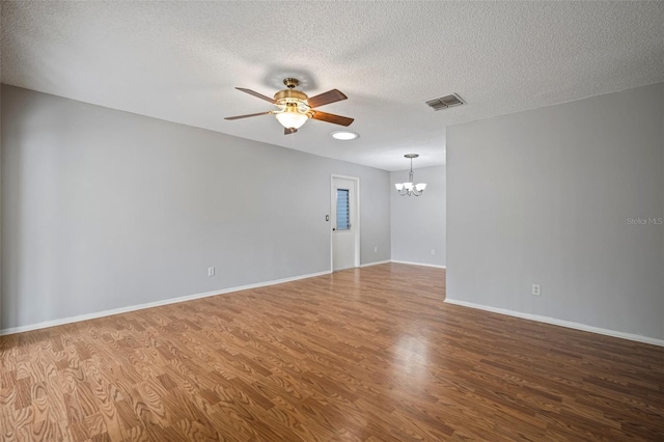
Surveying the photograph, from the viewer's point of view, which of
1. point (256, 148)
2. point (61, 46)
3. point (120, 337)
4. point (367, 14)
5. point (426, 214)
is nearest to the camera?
point (367, 14)

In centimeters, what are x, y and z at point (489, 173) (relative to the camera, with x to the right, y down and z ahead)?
(204, -61, 372)

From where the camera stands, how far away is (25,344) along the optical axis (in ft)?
8.63

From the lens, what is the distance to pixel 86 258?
130 inches

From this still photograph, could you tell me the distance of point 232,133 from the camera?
14.7 ft

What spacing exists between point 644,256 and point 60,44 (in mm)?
5407

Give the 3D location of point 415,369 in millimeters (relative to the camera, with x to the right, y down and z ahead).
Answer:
(642, 1145, 2199)

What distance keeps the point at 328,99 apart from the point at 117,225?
9.98ft

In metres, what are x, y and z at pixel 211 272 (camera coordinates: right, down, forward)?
(-1.85, 0.78, 4.37)

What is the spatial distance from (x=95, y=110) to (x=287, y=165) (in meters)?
2.83

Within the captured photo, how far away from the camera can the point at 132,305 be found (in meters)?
3.63

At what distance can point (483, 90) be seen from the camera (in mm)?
2920

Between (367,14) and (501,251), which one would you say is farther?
(501,251)

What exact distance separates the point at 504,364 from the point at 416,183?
221 inches

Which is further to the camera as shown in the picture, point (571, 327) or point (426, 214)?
point (426, 214)

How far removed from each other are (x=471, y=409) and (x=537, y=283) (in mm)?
2286

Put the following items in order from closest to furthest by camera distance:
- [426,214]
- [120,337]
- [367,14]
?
[367,14], [120,337], [426,214]

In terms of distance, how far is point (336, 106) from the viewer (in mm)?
3334

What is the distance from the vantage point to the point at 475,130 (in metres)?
3.81

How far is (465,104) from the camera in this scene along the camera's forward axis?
3.26m

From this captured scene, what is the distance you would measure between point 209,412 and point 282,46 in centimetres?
254

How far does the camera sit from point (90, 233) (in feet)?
10.9

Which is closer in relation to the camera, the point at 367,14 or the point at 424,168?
the point at 367,14
